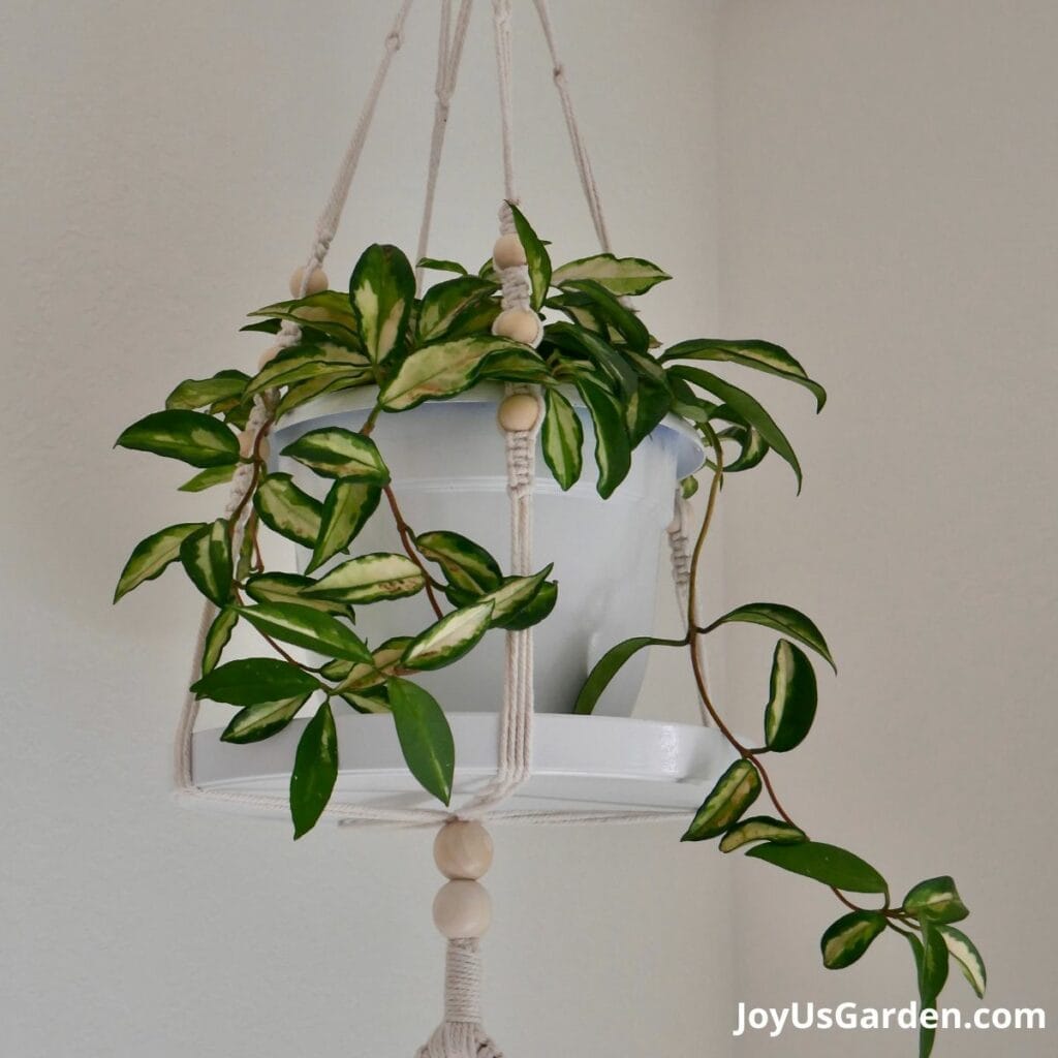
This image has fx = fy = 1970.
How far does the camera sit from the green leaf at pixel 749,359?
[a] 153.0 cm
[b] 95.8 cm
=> [b] 95.8 cm
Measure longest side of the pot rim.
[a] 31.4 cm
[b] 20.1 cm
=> [b] 20.1 cm
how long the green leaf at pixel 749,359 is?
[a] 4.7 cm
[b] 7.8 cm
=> [b] 7.8 cm
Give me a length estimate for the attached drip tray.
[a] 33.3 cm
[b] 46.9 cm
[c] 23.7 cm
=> [c] 23.7 cm
